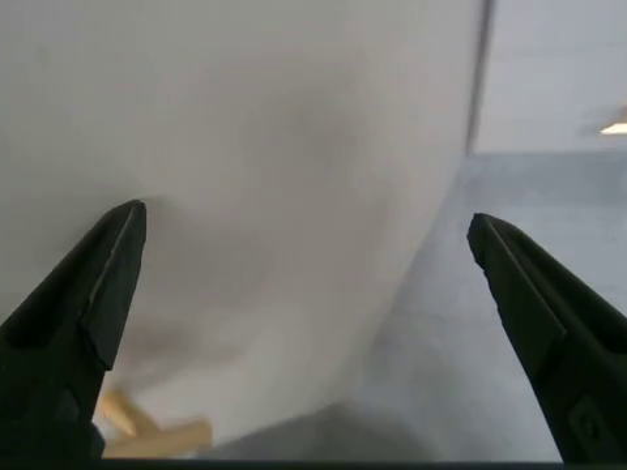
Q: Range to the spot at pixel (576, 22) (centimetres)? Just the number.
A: 38.4
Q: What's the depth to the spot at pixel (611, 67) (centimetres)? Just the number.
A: 43.3
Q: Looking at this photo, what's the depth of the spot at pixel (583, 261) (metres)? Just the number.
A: 0.662
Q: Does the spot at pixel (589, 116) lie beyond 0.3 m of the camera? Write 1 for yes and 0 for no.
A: 1
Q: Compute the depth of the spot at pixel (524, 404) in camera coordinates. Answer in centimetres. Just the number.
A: 63.2
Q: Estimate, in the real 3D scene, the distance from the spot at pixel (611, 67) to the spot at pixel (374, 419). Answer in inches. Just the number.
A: 21.5
